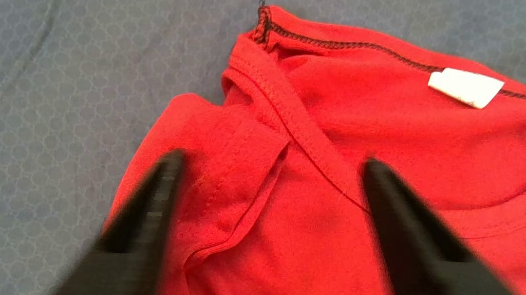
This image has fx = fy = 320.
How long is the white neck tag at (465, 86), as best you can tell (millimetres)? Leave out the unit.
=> 32
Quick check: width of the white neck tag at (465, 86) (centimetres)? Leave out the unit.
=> 1.5
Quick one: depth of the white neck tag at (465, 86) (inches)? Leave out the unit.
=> 6.2
